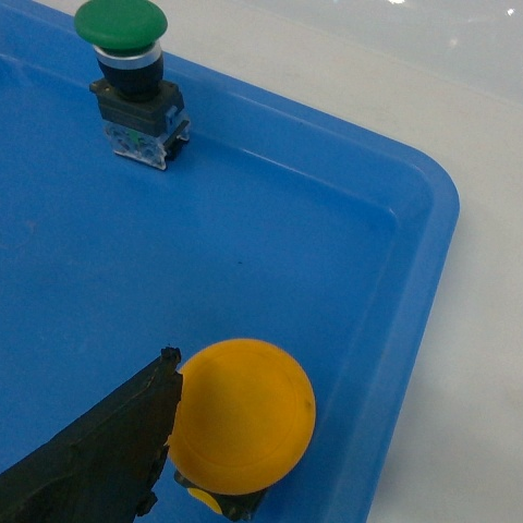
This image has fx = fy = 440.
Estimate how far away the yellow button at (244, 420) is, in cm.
10.4
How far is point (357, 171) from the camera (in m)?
0.24
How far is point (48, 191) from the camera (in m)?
0.23
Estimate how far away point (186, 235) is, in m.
0.22
